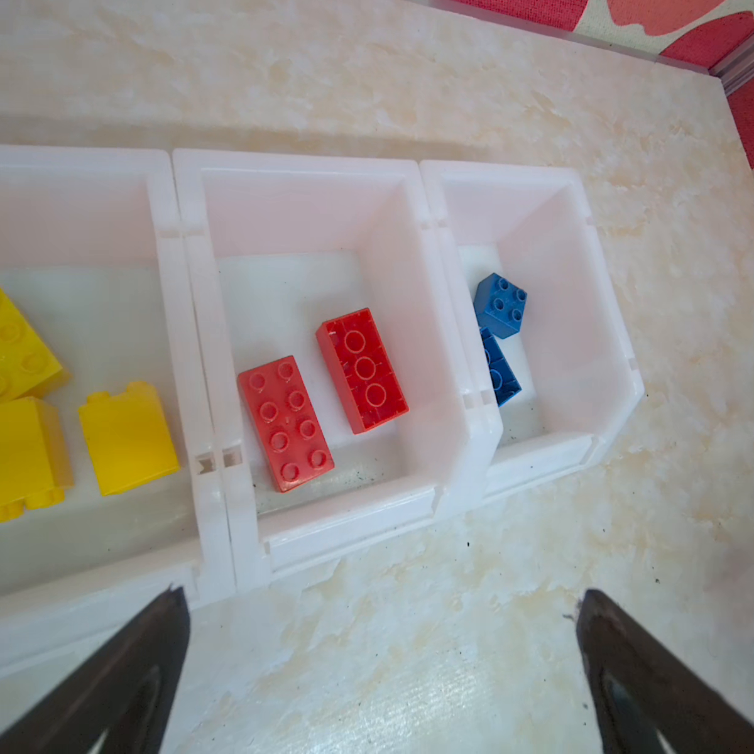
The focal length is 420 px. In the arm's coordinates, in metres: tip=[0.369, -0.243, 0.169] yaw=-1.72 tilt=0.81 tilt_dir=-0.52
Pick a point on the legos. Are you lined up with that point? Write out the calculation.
Legos: pixel (286, 423)
Going straight down, the gripper lands at: (291, 552)
Gap right in the picture ≈ -0.004 m
Gap up in the picture ≈ 0.059 m
Picture right, in the arm's axes = (cos(yaw), sin(yaw)) = (cos(-1.72), sin(-1.72)) = (-0.149, -0.989)
Picture up, in the arm's axes = (-sin(yaw), cos(yaw)) = (0.989, -0.149)
Move = gap right × picture right + gap up × picture up = -0.004 × (-0.149, -0.989) + 0.059 × (0.989, -0.149) = (0.059, -0.005) m
Goal = tip + move = (0.369, -0.243) + (0.059, -0.005) = (0.428, -0.248) m
Distance to move = √(0.059² + (-0.005)²) = 0.059 m
Lined up (within 0.02 m)? 0.059 ≥ 0.02, so no
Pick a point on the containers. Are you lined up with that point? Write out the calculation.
Containers: pixel (179, 195)
Going straight down, the gripper lands at: (291, 552)
Gap right in the picture ≈ -0.061 m
Gap up in the picture ≈ 0.136 m
Picture right, in the arm's axes = (cos(yaw), sin(yaw)) = (cos(-1.72), sin(-1.72)) = (-0.149, -0.989)
Picture up, in the arm's axes = (-sin(yaw), cos(yaw)) = (0.989, -0.149)
Move = gap right × picture right + gap up × picture up = -0.061 × (-0.149, -0.989) + 0.136 × (0.989, -0.149) = (0.144, 0.040) m
Goal = tip + move = (0.369, -0.243) + (0.144, 0.040) = (0.513, -0.203) m
Distance to move = √(0.144² + 0.040²) = 0.149 m
Lined up (within 0.02 m)? 0.149 ≥ 0.02, so no
